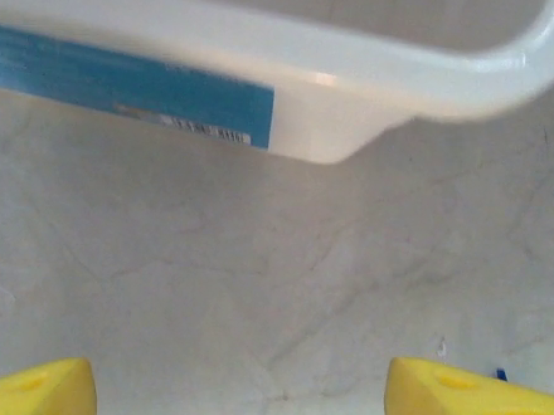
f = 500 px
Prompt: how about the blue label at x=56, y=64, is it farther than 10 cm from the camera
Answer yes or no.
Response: yes

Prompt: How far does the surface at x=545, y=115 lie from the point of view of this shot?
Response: 30.0 cm

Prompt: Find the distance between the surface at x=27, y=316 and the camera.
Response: 26.6 cm

